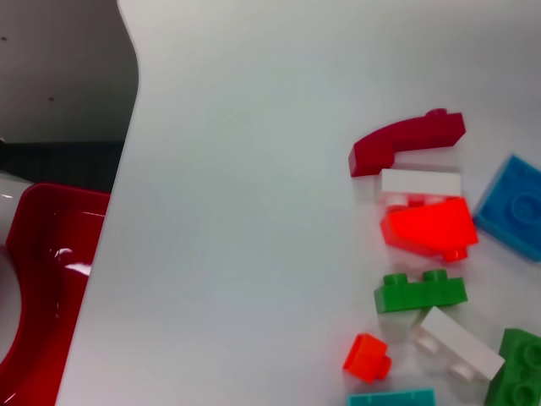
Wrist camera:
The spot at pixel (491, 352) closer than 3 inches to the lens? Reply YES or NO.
NO
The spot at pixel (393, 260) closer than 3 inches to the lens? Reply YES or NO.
NO
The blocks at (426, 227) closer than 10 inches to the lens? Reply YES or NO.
YES
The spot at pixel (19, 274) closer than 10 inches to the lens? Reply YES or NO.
NO
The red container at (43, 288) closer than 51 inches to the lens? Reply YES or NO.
YES
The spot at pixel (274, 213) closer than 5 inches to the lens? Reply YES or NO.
NO
